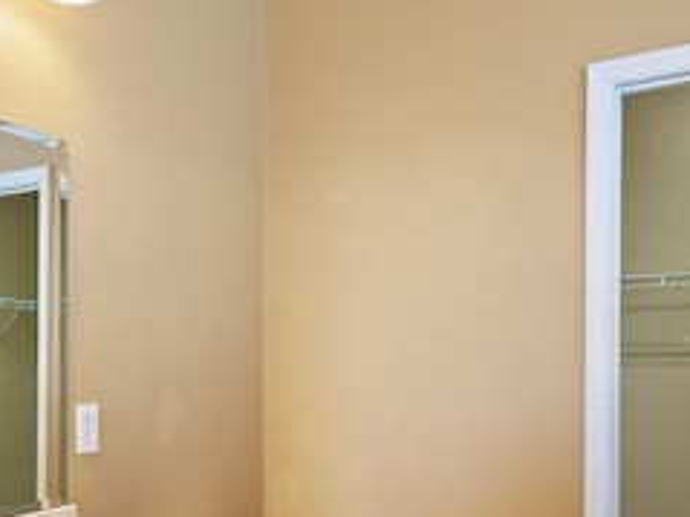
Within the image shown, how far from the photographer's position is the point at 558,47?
2600 mm

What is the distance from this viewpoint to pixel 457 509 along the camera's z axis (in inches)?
98.3

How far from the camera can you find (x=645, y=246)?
4436 millimetres

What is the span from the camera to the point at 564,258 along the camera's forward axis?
2.49 meters

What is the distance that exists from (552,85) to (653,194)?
206 cm

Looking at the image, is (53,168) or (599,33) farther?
(599,33)

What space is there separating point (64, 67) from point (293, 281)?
1120 mm

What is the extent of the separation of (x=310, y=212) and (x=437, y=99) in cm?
52

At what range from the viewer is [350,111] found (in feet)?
9.19

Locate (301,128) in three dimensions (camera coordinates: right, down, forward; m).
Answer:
(-0.18, -0.43, 2.86)

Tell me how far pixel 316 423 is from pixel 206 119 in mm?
1066

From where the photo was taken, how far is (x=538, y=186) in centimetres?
255

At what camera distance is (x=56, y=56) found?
1.98 meters

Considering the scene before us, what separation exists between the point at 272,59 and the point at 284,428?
1.30 metres

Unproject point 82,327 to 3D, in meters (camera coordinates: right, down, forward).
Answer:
(-0.68, 0.18, 1.97)

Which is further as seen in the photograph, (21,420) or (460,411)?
(460,411)

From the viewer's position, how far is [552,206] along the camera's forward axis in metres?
2.53

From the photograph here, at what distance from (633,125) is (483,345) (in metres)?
2.34

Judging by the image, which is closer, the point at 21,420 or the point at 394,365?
the point at 21,420

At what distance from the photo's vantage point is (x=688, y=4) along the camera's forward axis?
2.50m

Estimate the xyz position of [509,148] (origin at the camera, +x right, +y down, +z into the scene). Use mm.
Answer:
(446, -301, 2601)
